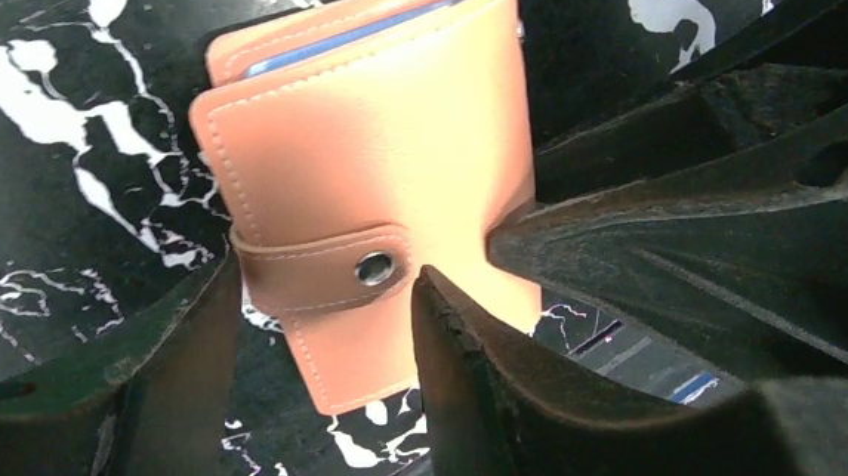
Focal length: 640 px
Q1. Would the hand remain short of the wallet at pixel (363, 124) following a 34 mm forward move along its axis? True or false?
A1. false

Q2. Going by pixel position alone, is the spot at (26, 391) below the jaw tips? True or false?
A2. True.

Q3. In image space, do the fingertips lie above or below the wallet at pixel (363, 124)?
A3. The fingertips appear below the wallet at pixel (363, 124) in the image.

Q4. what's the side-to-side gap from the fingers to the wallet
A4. Best guess: 9 mm right.

